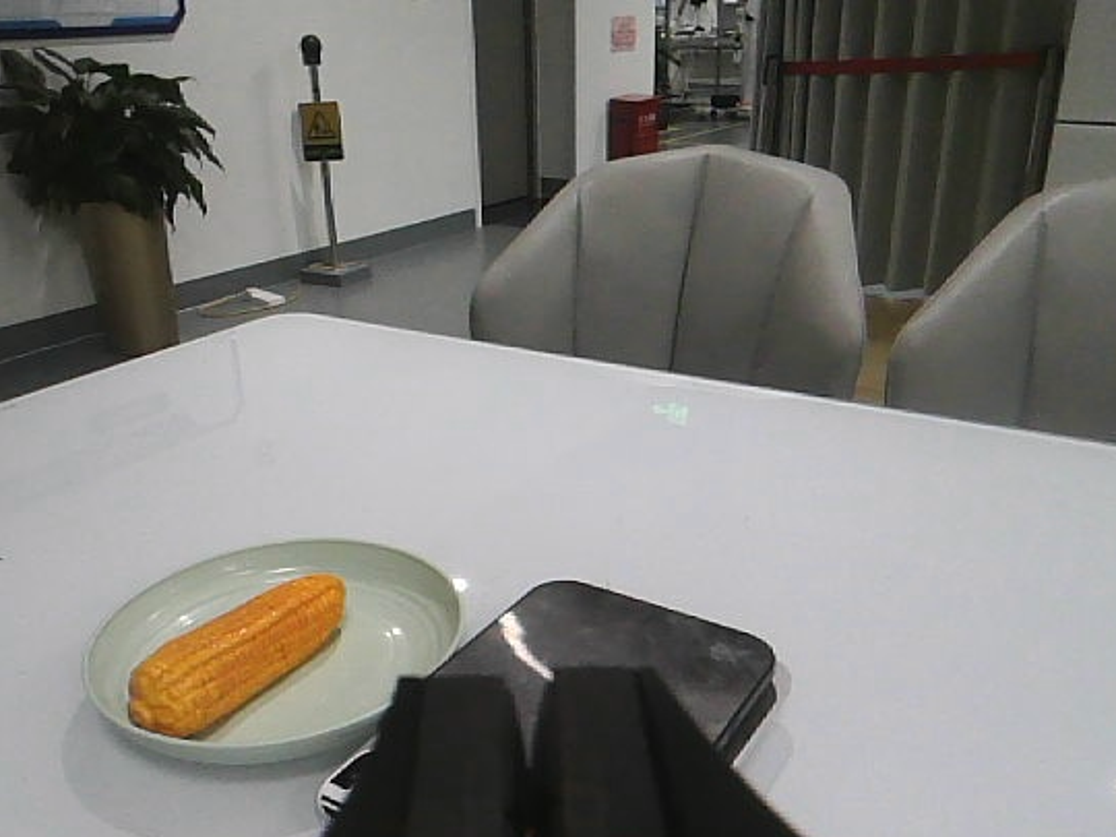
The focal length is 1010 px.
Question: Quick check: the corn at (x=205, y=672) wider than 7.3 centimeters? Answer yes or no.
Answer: No.

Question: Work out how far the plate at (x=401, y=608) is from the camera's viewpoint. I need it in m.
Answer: Maybe 0.591 meters.

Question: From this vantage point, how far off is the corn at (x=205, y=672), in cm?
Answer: About 48.8 centimeters.

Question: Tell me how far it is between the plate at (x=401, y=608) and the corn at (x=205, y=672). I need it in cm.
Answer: It comes to 13.3 centimeters.

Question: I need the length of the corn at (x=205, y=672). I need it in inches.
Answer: That's around 5.0 inches.

